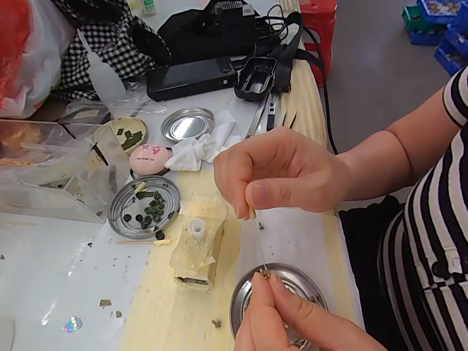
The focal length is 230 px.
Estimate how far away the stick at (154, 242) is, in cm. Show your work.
Opposite edges: (116, 243), (171, 241)
Actual size ≈ 5.8 cm
Apparent size = sqrt((171 - 116)^2 + (243 - 241)^2) = 55 px
Distance from the camera = focal length * actual size / apparent size = 230 * 5.8 / 55 = 24.3 cm
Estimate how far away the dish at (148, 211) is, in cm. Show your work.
Opposite edges: (108, 209), (180, 209)
Actual size ≈ 8.3 cm
Apparent size = 180 - 108 = 72 px
Distance from the camera = focal length * actual size / apparent size = 230 * 8.3 / 72 = 26.5 cm
